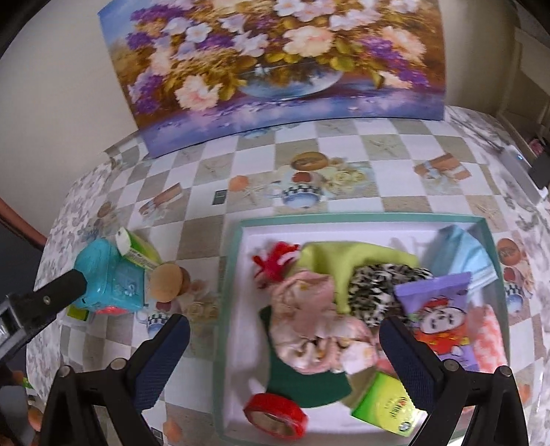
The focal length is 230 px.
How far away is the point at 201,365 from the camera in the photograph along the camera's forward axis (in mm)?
201

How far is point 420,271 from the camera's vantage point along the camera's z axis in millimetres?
171

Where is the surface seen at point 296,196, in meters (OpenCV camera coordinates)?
(0.027, -0.034, 0.286)

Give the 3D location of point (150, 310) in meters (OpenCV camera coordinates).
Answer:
(-0.166, 0.110, 0.250)

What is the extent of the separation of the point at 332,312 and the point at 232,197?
21.7cm

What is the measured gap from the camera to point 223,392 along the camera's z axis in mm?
169

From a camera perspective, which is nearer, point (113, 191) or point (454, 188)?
point (454, 188)

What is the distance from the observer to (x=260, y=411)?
0.13 metres

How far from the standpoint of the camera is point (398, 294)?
0.470 ft

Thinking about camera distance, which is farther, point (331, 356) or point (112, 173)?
point (112, 173)

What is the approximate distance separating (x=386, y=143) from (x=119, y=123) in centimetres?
62.4

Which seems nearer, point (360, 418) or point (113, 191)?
point (360, 418)

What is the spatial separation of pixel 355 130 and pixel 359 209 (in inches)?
6.21

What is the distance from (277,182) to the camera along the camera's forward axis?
30.4cm

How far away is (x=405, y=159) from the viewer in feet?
0.92

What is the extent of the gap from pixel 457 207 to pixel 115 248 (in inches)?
17.25

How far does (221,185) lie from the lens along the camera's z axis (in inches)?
12.89

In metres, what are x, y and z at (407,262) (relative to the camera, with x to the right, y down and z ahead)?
(0.136, 0.037, 0.203)

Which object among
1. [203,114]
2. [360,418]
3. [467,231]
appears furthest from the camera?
[203,114]

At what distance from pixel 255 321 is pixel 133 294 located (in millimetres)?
164

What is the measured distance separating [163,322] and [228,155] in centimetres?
27.1

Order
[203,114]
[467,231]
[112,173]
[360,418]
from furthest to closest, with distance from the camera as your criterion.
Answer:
[112,173] → [203,114] → [467,231] → [360,418]

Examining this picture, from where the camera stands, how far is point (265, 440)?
0.14 meters
